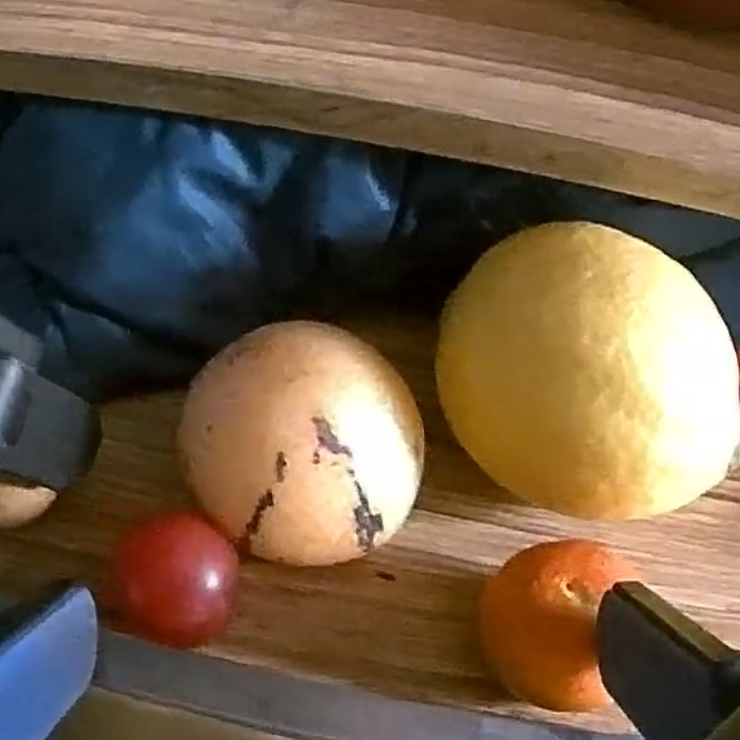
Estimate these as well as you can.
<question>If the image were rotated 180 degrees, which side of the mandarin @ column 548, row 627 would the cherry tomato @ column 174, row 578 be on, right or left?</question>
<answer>right</answer>
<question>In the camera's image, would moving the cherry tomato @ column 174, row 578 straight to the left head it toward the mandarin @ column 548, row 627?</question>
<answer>no</answer>
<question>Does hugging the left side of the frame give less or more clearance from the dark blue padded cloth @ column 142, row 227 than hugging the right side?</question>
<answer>less</answer>
